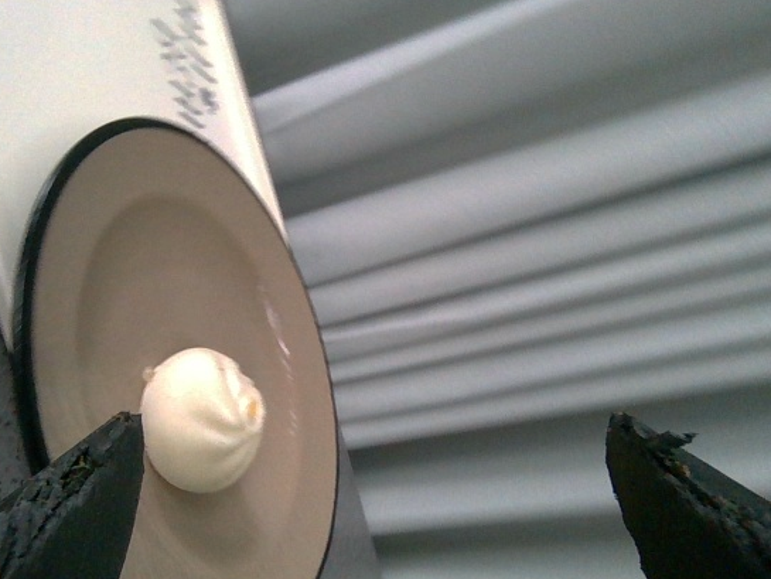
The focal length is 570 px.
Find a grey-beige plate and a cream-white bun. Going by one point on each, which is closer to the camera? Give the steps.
Grey-beige plate: pixel (156, 255), depth ≈ 24.9 cm
Cream-white bun: pixel (203, 409), depth ≈ 21.2 cm
Depths: 21.2 < 24.9
Answer: cream-white bun
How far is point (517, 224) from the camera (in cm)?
42.2
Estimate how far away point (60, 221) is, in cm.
17.6
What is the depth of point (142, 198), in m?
0.235
